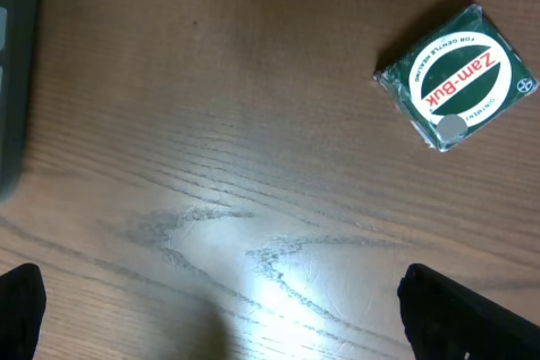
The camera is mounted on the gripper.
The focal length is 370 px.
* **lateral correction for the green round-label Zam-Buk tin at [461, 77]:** right 14.3 centimeters
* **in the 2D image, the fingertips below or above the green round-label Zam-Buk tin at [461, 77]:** below
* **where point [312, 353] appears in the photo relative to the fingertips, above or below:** below
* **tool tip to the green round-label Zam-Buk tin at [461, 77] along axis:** 14.3 centimeters
